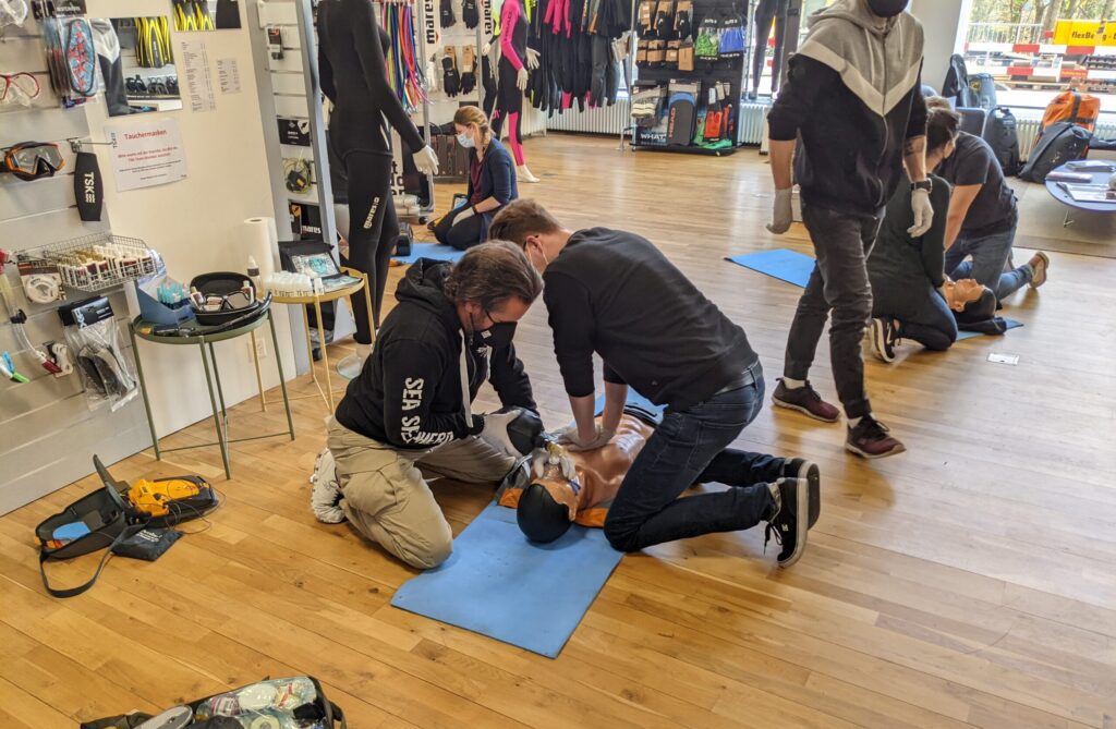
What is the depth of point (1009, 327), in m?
4.52
